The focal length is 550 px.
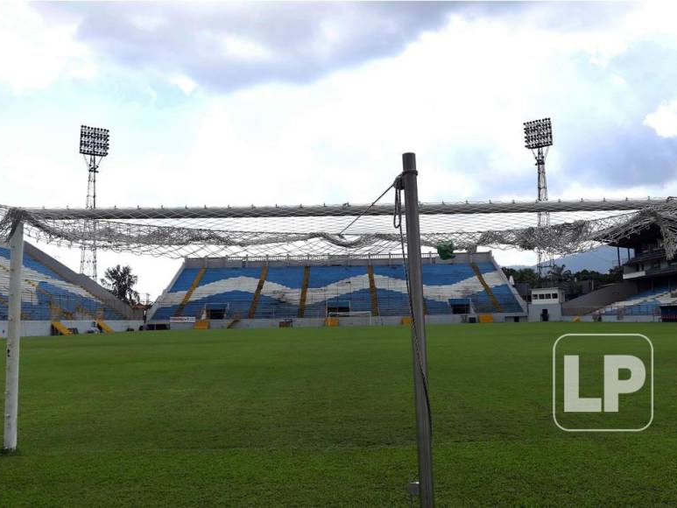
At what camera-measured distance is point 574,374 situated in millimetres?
10717

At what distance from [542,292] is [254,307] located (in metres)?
30.5

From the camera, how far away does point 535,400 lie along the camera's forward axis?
7.70m

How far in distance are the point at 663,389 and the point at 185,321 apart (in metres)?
48.8

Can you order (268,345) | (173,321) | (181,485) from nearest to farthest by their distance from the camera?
(181,485), (268,345), (173,321)

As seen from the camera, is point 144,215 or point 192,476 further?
point 144,215

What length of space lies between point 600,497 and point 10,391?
539 centimetres

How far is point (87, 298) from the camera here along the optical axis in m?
48.5

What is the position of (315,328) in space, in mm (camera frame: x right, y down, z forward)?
(-1810, 6044, 44299)

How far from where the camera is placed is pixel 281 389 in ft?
31.7

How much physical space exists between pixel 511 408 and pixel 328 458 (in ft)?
10.4

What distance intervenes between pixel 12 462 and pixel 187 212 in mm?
2855

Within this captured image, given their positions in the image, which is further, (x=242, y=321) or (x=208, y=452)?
(x=242, y=321)

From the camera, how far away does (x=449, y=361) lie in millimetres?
13876

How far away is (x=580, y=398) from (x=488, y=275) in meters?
54.7

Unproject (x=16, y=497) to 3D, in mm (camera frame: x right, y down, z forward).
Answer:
(-2463, 1868, 4318)

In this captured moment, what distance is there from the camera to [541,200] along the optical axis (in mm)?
5686

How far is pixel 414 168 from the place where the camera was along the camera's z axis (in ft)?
10.0

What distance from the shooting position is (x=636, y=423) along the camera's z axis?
6.13 meters

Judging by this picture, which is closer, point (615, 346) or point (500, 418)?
point (500, 418)

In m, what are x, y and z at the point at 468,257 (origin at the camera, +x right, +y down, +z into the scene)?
(15.01, 0.46, 62.65)

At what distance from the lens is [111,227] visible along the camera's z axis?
20.6 feet

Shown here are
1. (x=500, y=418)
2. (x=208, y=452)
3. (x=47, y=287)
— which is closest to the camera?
(x=208, y=452)
